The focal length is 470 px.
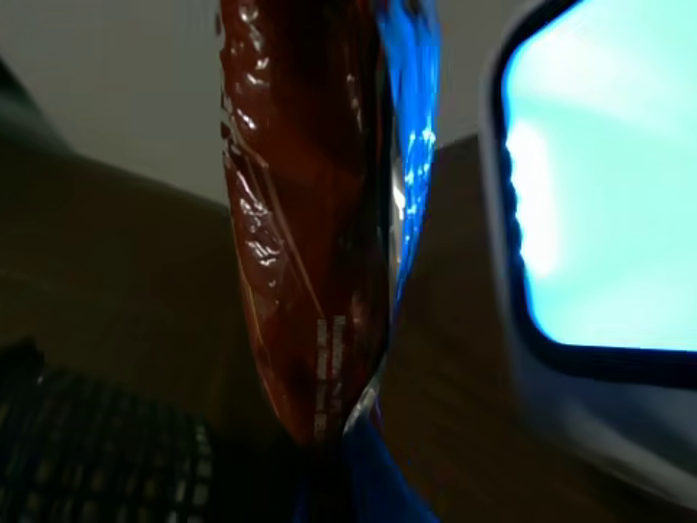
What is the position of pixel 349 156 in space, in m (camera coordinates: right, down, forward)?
(0.000, -0.015, 0.068)

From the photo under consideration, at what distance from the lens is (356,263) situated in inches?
2.79

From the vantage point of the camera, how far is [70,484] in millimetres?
360

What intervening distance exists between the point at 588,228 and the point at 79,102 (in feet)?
1.886

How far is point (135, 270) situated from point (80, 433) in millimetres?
428

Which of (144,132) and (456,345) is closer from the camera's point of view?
(456,345)

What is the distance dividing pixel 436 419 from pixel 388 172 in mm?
189

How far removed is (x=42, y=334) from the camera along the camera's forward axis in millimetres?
728

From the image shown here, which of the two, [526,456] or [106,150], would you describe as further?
[106,150]

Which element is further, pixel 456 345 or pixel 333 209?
pixel 456 345

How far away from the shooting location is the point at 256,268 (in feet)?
0.230

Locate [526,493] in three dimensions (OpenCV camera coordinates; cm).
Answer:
(6.4, 8.4, 17.5)

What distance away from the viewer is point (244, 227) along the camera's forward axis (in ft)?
0.228

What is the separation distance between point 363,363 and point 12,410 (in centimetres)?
41.6

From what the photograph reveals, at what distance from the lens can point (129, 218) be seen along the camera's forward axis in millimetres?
773

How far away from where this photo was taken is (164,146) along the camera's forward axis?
0.591m

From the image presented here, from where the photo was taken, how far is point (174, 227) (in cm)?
80.2
